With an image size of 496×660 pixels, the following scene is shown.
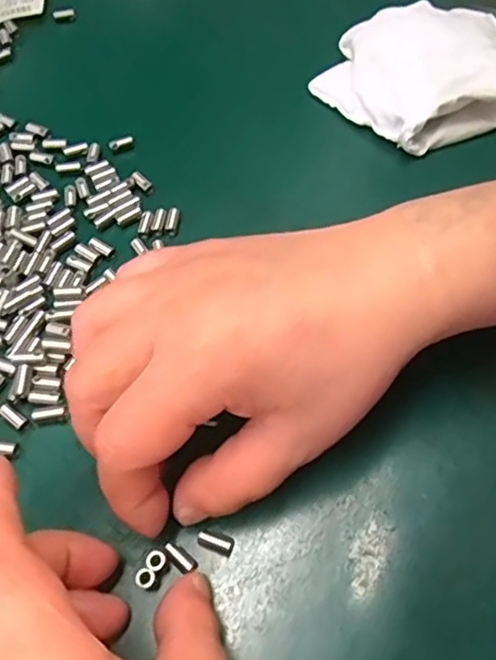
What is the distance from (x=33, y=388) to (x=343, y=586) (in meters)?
0.142

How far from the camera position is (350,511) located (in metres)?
0.233

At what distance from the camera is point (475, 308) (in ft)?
0.666

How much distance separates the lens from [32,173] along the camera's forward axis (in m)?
0.314

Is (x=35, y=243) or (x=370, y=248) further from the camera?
(x=35, y=243)

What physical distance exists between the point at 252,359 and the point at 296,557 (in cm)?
8.9

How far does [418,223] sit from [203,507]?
0.121m

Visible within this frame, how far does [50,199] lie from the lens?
11.98 inches

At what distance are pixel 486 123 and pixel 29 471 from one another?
275 millimetres

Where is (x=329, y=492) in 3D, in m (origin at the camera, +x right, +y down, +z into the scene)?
(0.031, 0.061, 0.237)

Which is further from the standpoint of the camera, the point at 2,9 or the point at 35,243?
the point at 2,9

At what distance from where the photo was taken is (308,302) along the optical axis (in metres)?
0.187

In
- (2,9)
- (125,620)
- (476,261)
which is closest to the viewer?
(476,261)

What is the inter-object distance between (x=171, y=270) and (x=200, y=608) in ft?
0.354

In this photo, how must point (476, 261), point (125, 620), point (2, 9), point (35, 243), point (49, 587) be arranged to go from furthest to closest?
point (2, 9) → point (35, 243) → point (125, 620) → point (476, 261) → point (49, 587)

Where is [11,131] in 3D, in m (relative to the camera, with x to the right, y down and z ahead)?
(-0.125, -0.106, 0.329)

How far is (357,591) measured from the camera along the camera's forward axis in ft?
0.725

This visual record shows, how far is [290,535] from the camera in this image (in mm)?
232

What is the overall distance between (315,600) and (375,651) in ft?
0.081

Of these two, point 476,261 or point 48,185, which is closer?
point 476,261

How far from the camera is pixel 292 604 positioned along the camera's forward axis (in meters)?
0.222

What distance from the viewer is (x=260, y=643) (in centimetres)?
21.7

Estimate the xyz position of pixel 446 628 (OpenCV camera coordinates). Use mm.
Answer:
(68, 101, 214)
